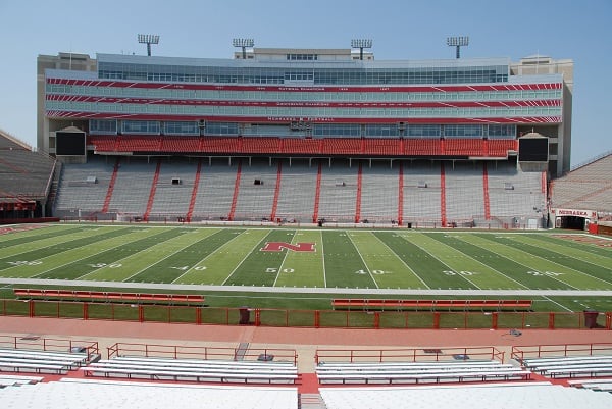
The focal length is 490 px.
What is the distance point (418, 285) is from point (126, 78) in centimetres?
5327

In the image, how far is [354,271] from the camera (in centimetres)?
2625

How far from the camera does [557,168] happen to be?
60.2 meters

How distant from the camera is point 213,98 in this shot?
6303 cm

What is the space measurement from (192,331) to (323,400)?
7.64 meters

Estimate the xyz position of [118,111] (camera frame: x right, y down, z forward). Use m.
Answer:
(-23.85, -11.83, 62.28)

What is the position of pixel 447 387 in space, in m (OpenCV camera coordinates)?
(3.01, 3.90, 10.43)

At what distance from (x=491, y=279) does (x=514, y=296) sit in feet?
10.8

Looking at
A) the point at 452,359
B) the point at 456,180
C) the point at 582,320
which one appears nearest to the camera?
the point at 452,359

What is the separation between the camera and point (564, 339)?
1614cm

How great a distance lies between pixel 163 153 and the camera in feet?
199

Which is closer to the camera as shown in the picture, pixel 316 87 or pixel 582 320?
pixel 582 320

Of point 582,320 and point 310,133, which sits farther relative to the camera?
point 310,133

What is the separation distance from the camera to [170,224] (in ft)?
163

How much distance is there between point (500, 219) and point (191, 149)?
37193mm

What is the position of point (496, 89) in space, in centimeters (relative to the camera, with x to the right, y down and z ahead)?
(2346, -1421, 6028)

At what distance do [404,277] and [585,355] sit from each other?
10929mm

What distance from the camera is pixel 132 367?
11383 mm

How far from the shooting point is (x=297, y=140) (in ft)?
205

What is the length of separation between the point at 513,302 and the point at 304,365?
1027 centimetres

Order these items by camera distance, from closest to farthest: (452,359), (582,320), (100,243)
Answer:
(452,359) → (582,320) → (100,243)

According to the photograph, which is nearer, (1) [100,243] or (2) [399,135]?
(1) [100,243]

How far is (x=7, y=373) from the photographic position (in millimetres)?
11094
